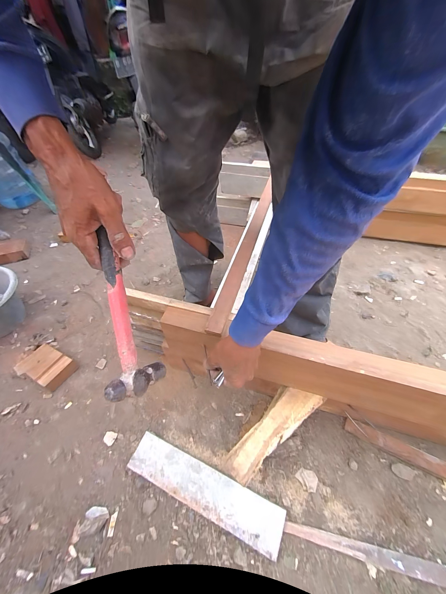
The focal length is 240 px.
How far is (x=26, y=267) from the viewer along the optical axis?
1.05 metres

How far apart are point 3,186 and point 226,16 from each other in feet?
5.13

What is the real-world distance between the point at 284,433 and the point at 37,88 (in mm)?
627

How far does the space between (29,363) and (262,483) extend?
2.330 ft

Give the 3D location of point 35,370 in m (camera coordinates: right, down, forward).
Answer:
(-0.533, 0.211, 0.683)

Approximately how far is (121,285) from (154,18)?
15.54 inches

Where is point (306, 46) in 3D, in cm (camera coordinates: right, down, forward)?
(12.5, -37.2, 35.7)

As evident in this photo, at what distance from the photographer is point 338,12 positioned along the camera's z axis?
1.078 ft

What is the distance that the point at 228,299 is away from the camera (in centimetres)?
51.5

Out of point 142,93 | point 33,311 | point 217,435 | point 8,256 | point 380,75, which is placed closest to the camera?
point 380,75

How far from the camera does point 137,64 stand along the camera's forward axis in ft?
1.37

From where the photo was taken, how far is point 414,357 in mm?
717

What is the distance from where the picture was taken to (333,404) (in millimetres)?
583

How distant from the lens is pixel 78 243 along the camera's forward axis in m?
0.30

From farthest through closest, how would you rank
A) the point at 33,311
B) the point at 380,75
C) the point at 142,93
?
the point at 33,311, the point at 142,93, the point at 380,75

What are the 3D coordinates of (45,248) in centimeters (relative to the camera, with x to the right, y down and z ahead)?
(-85.8, -23.5, 116.1)

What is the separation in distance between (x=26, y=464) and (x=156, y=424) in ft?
1.00

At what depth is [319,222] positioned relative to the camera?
24.4cm

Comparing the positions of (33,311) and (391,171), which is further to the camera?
(33,311)

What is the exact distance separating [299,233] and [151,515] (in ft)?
2.03

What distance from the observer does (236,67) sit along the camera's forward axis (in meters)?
0.41

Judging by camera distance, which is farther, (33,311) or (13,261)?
(13,261)

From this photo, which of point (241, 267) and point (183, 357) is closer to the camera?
point (241, 267)
